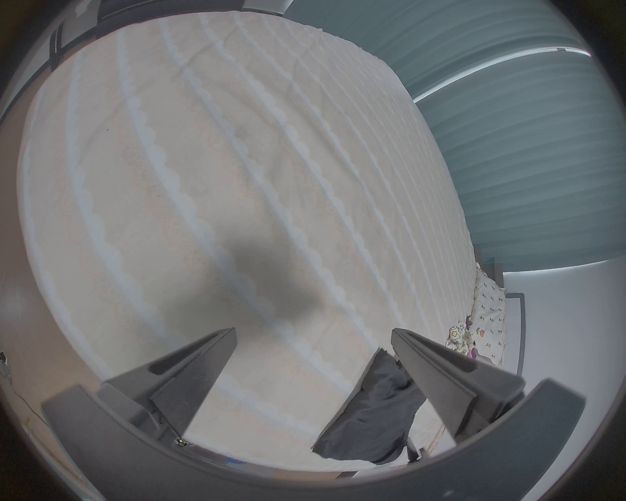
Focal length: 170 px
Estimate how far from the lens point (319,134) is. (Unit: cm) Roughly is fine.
Its depth is about 21 cm.
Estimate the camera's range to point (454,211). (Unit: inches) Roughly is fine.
The depth is 27 in.
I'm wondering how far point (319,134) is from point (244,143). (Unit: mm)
About 114 mm.
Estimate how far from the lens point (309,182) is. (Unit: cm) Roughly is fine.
It's 19 cm away.
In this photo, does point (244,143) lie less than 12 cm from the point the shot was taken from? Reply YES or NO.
NO.
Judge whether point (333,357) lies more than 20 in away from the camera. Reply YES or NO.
NO.
